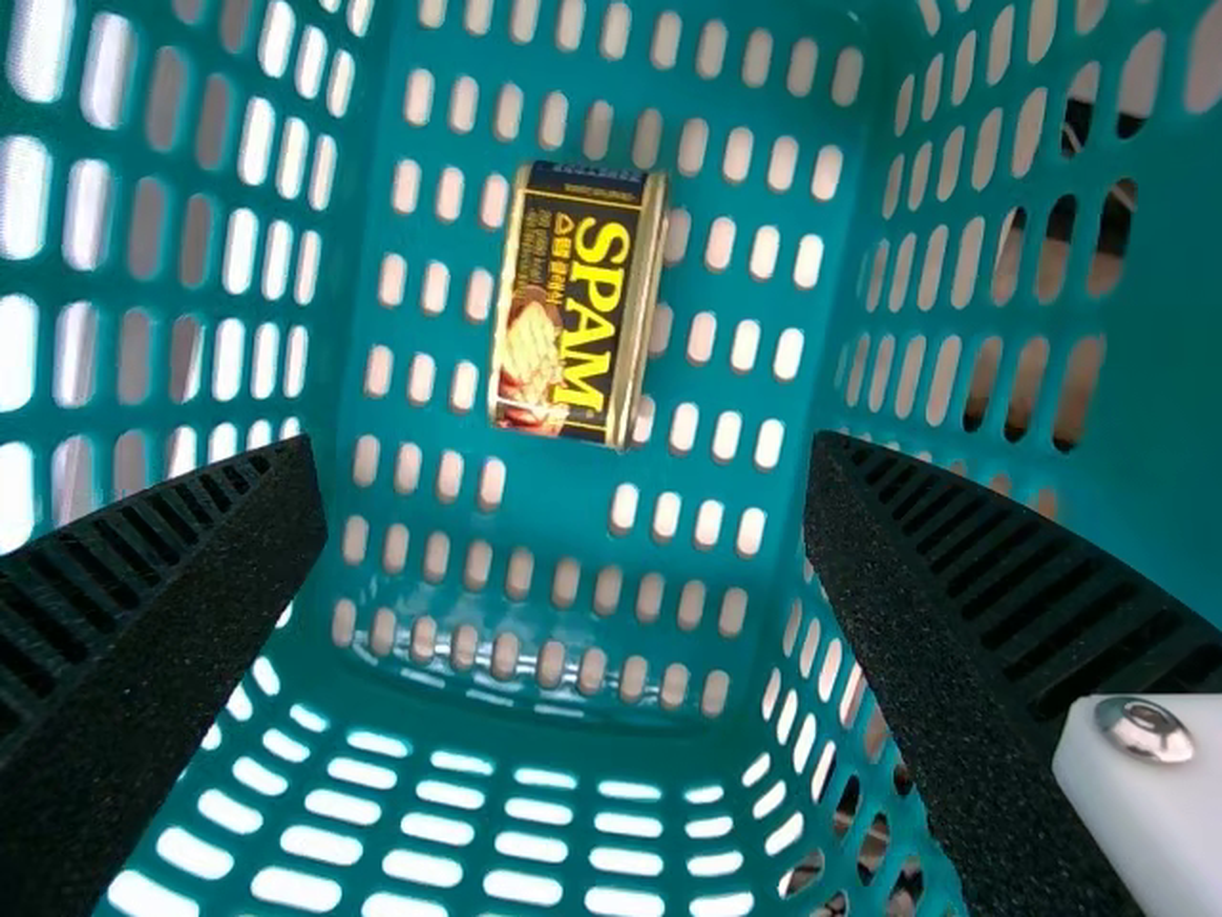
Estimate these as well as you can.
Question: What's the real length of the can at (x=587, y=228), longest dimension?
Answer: It measures roughly 9 centimetres.

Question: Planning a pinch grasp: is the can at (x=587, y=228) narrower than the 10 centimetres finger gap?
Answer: Yes.

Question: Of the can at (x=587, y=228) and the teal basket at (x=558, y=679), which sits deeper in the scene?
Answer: The teal basket sits farther back.

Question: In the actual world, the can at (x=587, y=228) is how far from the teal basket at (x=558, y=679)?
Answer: Just about 19 centimetres.

